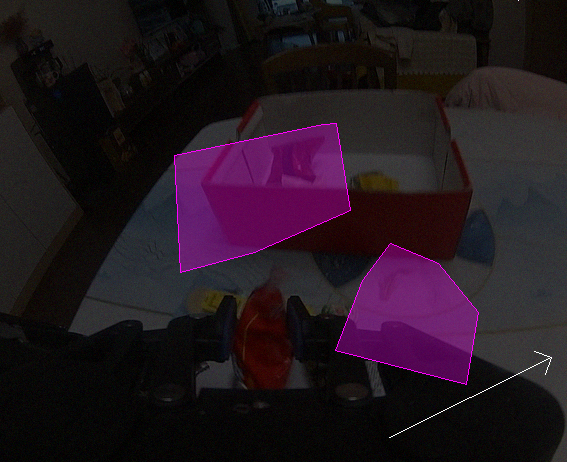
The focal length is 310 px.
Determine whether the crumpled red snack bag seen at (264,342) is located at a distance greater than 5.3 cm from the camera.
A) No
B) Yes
B
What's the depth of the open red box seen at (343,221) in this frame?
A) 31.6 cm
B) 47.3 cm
A
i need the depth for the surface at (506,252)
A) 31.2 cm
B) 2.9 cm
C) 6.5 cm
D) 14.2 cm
A
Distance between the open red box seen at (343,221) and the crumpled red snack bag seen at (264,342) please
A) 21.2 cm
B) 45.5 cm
A
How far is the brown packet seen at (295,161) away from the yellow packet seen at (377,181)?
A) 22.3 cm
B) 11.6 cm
B
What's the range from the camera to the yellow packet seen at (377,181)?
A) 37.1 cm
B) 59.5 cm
A
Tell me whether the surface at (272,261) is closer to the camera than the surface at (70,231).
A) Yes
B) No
A
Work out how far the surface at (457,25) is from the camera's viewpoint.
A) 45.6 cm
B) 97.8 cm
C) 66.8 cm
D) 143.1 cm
D
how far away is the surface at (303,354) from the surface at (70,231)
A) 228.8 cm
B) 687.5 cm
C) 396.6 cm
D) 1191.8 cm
A
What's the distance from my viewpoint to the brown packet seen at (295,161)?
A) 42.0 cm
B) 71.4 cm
A
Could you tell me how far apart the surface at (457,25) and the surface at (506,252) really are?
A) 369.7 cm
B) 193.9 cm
B
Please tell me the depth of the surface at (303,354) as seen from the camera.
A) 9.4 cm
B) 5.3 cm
A
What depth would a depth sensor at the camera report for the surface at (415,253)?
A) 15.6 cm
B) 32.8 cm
B
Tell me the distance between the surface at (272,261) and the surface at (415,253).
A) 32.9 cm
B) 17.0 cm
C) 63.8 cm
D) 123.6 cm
B
